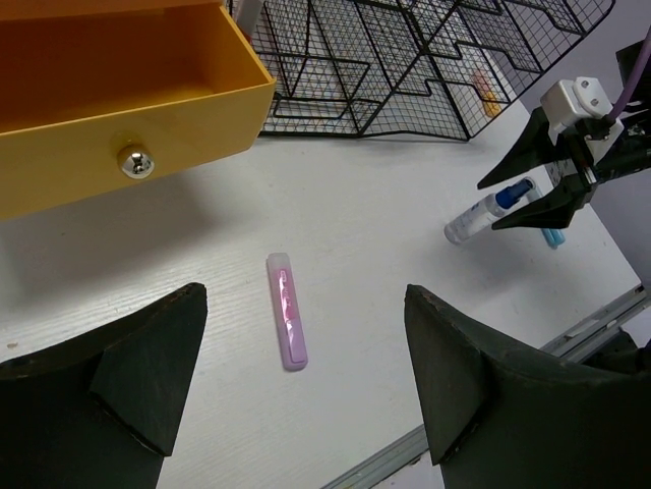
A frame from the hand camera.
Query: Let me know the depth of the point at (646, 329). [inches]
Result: 24.5 in
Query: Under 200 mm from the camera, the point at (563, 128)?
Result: no
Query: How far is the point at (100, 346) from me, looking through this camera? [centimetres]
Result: 8.6 cm
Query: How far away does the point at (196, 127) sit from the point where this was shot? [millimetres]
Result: 281 mm
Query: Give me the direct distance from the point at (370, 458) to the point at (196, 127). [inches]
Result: 13.1 in
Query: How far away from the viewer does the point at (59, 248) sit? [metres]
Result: 0.352 m
